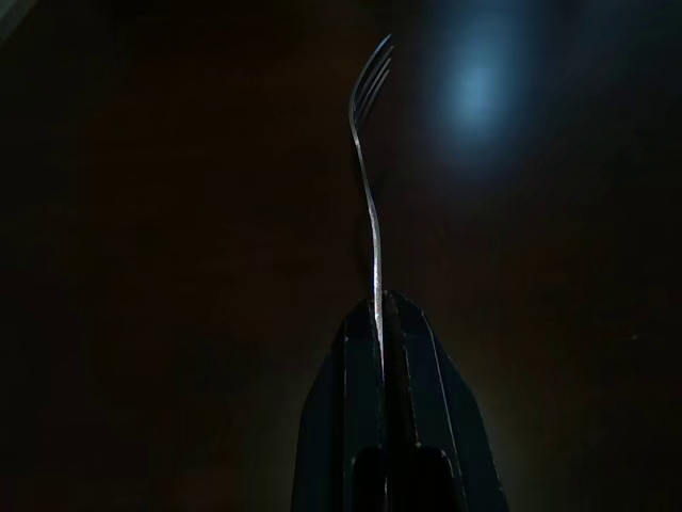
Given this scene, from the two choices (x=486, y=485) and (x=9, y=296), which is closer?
(x=486, y=485)

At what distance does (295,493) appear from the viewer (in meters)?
0.062

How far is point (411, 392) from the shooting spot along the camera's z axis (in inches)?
2.89

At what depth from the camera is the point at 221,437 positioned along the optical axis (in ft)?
0.439

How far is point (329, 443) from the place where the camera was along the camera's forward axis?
0.066m

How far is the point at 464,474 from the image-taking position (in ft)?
0.206

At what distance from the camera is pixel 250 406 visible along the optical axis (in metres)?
0.138

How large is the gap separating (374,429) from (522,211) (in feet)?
0.427

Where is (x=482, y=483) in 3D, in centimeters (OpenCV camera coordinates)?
(1.9, 3.2, 6.2)

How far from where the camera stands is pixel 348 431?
0.219 feet

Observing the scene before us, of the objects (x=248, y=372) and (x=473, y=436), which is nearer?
(x=473, y=436)

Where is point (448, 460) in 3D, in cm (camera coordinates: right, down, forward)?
(1.5, 3.0, 6.4)

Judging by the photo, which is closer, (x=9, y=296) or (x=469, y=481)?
(x=469, y=481)

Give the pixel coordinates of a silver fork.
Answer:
(367, 192)

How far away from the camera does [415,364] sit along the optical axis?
0.078 m
